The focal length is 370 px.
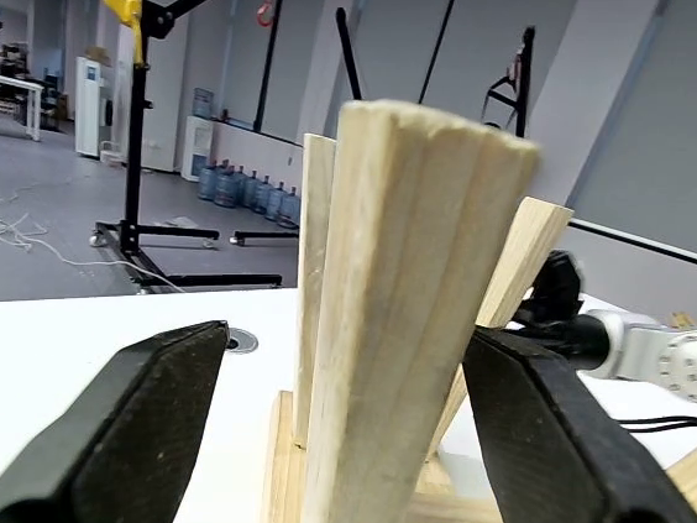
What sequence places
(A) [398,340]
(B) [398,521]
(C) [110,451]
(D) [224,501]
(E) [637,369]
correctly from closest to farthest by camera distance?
(C) [110,451], (A) [398,340], (B) [398,521], (D) [224,501], (E) [637,369]

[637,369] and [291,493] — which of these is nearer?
[291,493]

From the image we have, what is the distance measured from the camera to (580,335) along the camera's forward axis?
1.009ft

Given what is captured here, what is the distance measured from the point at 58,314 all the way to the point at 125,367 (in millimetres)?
417

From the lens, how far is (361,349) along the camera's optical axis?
0.237ft

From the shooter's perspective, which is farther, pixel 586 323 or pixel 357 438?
pixel 586 323

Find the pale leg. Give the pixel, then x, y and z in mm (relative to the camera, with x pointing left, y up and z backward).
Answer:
[414,286], at (-12, -5, -68)

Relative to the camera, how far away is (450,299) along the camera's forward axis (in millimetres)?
70

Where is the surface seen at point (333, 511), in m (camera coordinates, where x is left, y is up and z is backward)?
(0.004, -0.064, -0.090)

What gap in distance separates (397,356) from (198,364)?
0.042 m

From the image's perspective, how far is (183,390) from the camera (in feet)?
0.238

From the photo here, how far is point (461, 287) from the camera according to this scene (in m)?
0.070

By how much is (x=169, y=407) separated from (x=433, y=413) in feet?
0.179

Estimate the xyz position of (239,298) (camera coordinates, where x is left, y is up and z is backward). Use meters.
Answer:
(0.159, -0.055, -0.541)

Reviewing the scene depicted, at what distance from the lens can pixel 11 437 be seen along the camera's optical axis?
0.239 m

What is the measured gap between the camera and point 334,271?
77 millimetres

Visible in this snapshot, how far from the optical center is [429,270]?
67 mm
